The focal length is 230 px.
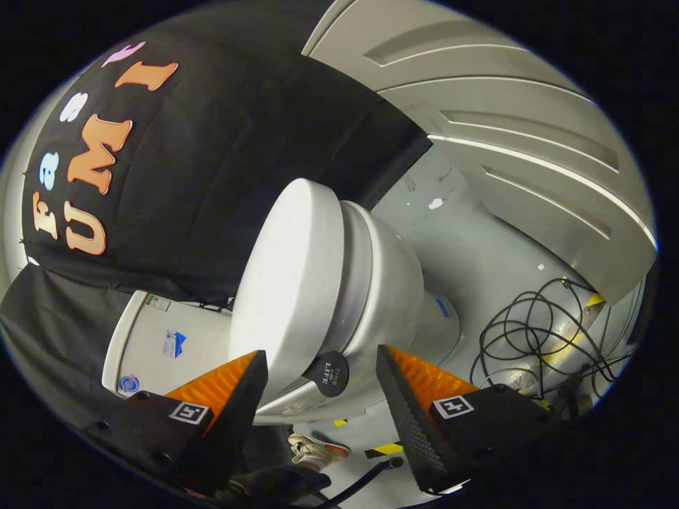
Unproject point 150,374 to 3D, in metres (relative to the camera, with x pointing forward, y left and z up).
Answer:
(0.293, 0.389, -0.284)

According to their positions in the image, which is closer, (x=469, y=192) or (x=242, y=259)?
(x=469, y=192)

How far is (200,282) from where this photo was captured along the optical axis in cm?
120.4

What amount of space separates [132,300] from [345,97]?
108.7cm

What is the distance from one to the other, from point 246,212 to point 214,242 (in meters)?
0.259

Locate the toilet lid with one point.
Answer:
[286,282]

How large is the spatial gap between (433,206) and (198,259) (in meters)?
1.169

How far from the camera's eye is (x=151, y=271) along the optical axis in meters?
1.028

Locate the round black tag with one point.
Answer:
(329, 374)

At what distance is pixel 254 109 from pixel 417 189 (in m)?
0.746

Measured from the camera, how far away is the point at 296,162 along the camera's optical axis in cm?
88.7

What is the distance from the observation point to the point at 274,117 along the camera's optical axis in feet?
2.376

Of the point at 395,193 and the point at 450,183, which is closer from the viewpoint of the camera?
the point at 450,183

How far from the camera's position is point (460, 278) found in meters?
0.586

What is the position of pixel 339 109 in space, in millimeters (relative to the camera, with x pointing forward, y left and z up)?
(768, -13, 675)

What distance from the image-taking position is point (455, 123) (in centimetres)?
24.5

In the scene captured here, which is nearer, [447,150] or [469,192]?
[447,150]

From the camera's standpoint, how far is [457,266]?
1.995ft

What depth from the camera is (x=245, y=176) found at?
2.824ft
